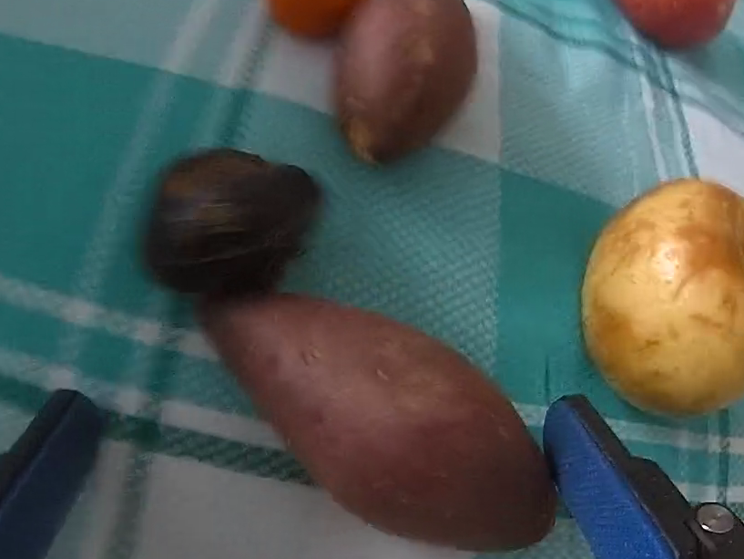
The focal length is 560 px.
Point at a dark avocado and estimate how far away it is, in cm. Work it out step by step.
Position in the image: (229, 220)
Endpoints: (148, 206), (304, 249)
Apparent span = sqrt((304 - 148)^2 + (249 - 206)^2) = 162 px
True span ≈ 3.4 cm
Depth = focal length * true span / apparent span = 560 * 3.4 / 162 = 11.8 cm
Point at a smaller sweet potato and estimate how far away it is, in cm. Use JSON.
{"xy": [402, 60], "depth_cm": 13.3}
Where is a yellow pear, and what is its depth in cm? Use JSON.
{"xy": [684, 297], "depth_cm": 10.7}
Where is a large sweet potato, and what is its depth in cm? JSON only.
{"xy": [383, 420], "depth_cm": 9.4}
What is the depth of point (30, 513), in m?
0.077
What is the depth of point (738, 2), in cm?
29.5
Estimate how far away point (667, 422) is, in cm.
14.0
